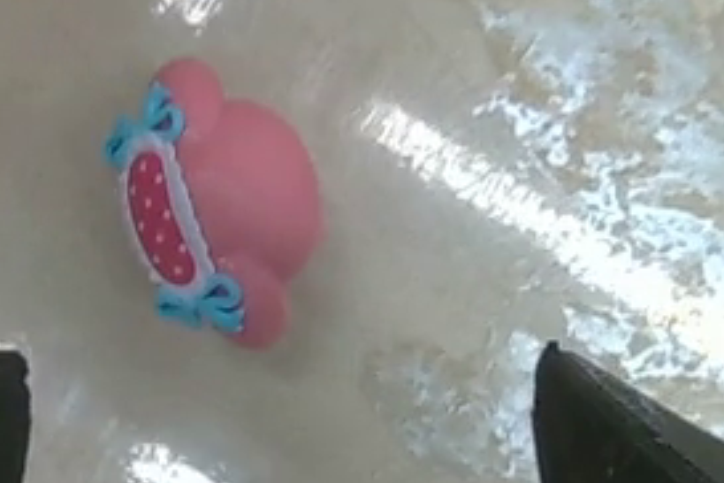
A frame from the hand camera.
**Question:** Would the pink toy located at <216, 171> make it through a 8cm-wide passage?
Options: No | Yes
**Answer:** Yes

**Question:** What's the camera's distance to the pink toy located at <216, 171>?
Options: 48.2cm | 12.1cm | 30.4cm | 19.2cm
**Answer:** 19.2cm

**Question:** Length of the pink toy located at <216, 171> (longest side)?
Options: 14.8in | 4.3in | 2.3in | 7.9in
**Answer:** 2.3in

